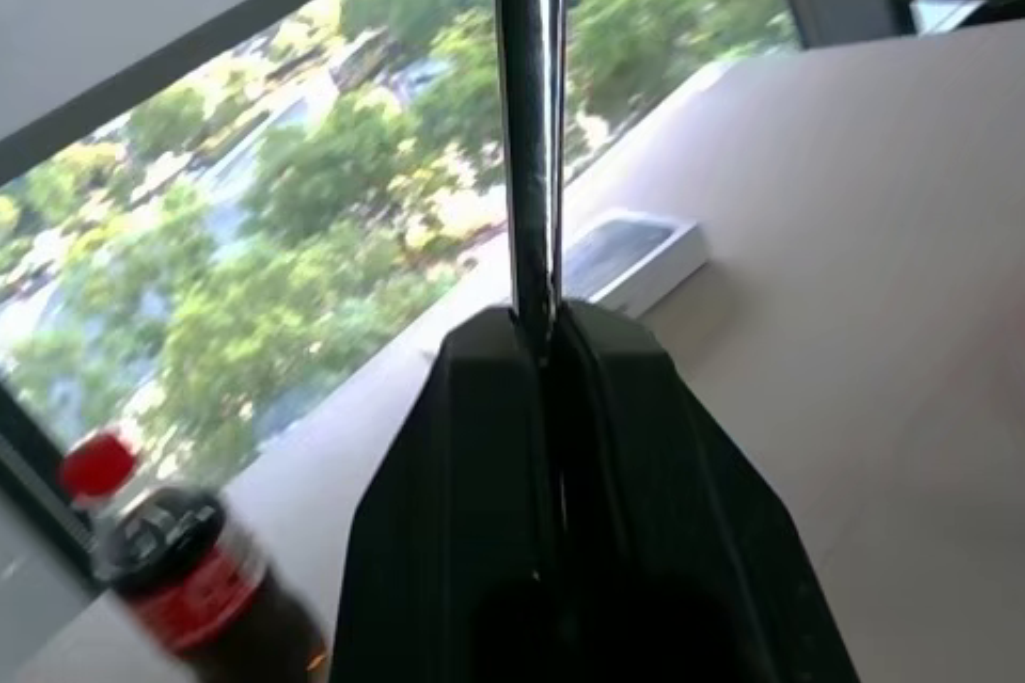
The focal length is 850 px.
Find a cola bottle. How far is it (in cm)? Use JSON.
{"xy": [184, 566], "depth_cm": 33.2}
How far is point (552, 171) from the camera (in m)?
0.086
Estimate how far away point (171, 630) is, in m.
0.337
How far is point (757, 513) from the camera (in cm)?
6.4
